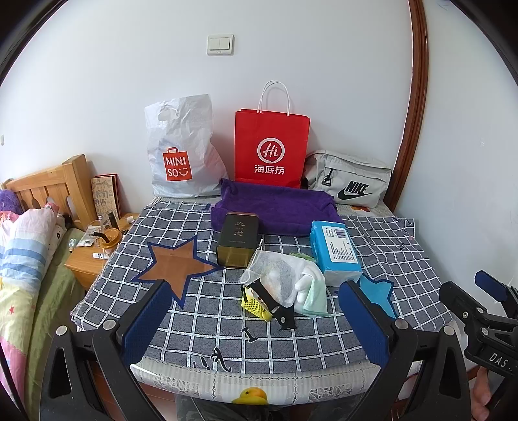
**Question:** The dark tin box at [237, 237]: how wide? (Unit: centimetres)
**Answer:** ~7.8 centimetres

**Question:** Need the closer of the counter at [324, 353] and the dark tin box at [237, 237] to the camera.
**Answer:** the counter

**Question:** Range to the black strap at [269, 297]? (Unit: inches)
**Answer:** ~12.7 inches

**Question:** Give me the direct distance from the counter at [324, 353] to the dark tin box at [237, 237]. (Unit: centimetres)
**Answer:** ~27.7 centimetres

